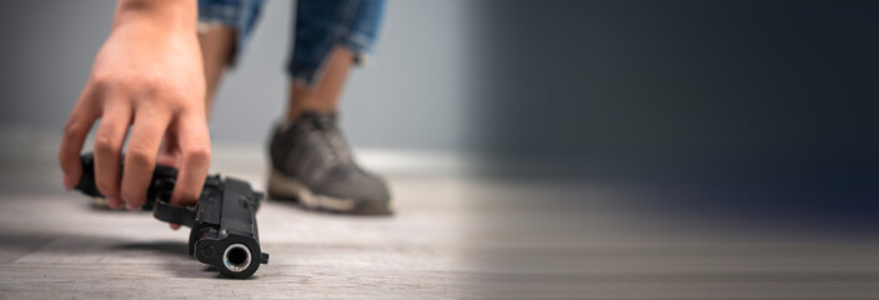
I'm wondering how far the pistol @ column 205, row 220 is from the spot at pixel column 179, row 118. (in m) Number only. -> 0.11
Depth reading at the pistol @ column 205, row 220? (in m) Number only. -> 0.95
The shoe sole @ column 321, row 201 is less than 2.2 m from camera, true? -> yes
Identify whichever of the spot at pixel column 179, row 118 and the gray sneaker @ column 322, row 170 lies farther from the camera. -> gray sneaker @ column 322, row 170
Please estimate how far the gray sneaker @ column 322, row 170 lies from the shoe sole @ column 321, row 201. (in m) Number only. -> 0.04
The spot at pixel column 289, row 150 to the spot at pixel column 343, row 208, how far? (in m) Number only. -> 0.16
